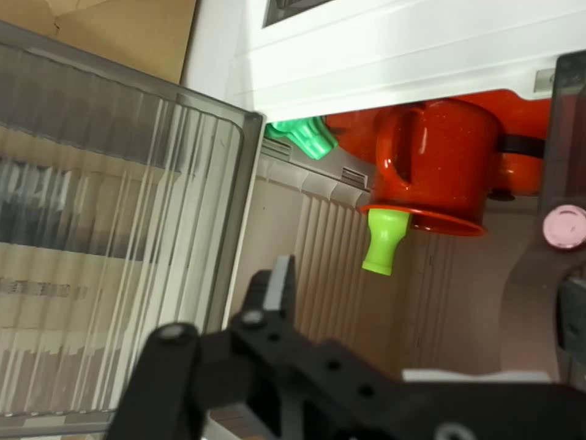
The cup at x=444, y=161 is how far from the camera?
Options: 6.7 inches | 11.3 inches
11.3 inches

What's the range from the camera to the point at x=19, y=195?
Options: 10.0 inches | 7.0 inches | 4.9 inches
10.0 inches

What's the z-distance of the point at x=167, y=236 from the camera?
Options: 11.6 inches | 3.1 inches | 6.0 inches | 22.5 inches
11.6 inches

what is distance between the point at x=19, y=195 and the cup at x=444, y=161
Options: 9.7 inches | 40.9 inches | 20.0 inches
9.7 inches

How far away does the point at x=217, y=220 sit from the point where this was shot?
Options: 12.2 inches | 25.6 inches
12.2 inches

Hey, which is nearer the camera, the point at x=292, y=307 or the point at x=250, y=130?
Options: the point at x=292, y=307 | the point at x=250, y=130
the point at x=292, y=307

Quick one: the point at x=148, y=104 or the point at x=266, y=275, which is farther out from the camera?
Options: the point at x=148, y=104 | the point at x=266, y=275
the point at x=148, y=104

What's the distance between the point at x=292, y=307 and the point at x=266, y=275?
0.6 inches

